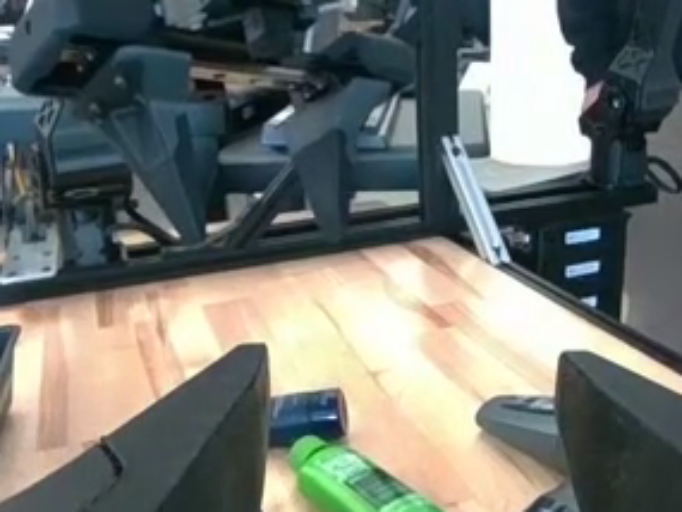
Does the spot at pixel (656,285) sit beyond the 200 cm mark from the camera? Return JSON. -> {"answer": false}
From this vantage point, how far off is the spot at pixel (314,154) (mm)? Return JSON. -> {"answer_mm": 352}
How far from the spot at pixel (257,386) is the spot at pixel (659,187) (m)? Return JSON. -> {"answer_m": 0.973}
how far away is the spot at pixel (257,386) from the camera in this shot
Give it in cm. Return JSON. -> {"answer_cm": 9.3}
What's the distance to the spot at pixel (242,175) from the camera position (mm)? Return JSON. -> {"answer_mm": 1003}
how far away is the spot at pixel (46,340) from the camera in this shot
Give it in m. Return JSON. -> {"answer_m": 0.629}
